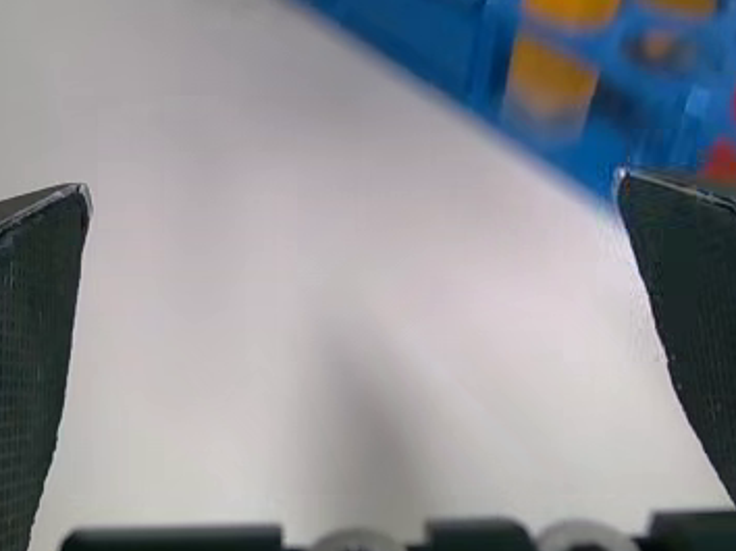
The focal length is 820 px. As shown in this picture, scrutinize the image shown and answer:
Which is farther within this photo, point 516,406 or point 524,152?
point 524,152

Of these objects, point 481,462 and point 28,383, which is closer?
point 28,383

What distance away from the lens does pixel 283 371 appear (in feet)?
0.653

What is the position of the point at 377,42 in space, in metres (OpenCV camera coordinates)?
(0.003, -0.083, 0.286)

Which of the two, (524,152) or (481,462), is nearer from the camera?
(481,462)

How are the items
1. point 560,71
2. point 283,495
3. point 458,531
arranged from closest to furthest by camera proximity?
point 458,531 → point 283,495 → point 560,71

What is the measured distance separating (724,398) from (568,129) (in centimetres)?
17.8

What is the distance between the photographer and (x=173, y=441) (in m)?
0.185

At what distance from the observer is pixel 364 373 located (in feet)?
0.659

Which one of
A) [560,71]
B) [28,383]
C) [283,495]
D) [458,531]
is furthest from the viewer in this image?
[560,71]

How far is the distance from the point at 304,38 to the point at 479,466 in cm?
17.4

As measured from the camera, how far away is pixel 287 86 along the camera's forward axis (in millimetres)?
274

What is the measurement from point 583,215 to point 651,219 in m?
0.148

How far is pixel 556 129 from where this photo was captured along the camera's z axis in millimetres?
253

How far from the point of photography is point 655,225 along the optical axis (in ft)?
0.320

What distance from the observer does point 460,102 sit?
27.1 cm

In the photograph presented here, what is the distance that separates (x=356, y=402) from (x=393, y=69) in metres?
0.135

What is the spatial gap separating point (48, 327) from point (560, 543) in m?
0.056

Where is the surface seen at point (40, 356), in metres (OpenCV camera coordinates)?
(-0.034, 0.008, 0.082)

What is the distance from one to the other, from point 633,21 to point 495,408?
0.119m

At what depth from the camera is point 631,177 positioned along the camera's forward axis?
0.103m

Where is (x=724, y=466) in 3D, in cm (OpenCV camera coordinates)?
(3.5, 1.9, 8.7)

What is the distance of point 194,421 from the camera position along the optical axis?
0.188 meters
